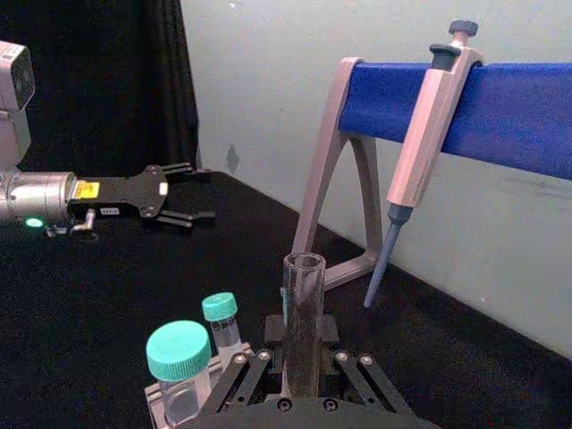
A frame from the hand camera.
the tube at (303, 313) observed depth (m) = 0.14
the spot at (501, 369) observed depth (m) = 0.33
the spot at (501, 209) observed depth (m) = 0.37
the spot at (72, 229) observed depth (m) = 0.35
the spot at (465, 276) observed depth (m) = 0.42
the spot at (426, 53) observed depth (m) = 0.40
